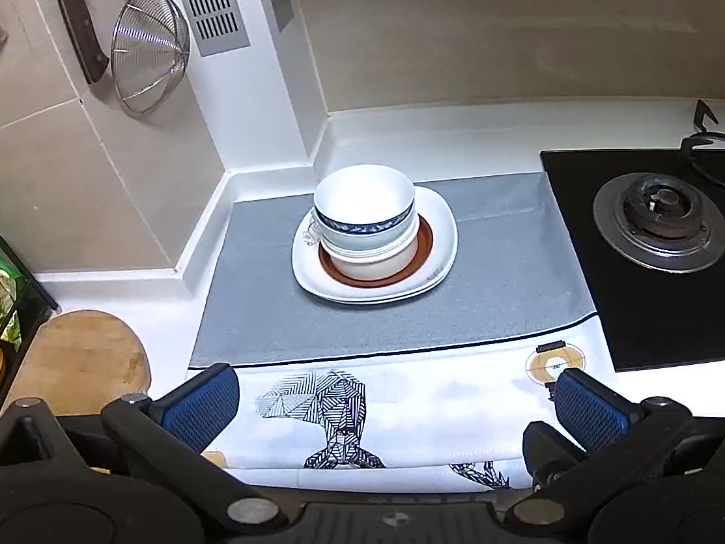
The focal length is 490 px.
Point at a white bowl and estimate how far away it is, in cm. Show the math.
Position in the image: (368, 270)
Endpoints: (336, 267), (415, 254)
Size in pixels = √((415 - 336)² + (267 - 254)²) = 80 px
True size ≈ 9.6 cm
Distance from the camera = focal length × true size / size in pixels = 490 × 9.6 / 80 = 58.8 cm
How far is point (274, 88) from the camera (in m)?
0.663
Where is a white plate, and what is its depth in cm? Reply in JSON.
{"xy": [310, 252], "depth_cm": 63.6}
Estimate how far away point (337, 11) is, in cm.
70.6
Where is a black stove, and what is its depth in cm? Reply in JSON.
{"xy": [697, 270], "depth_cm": 55.1}
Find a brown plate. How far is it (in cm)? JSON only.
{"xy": [426, 238], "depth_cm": 62.3}
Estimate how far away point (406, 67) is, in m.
0.772
